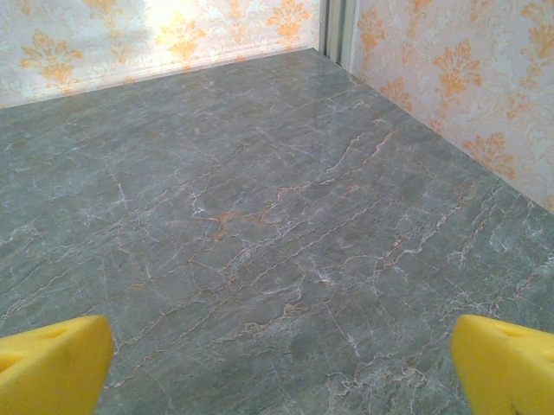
d_depth(pixel 381,309, pixel 528,373): 0.117 metres
more distant of pixel 144,305 / pixel 401,79: Pixel 401,79
pixel 402,204 distance from lens: 0.241 metres
est. distance pixel 401,79 to pixel 528,373: 0.386 metres
pixel 318,258 vs pixel 404,334 closest: Pixel 404,334
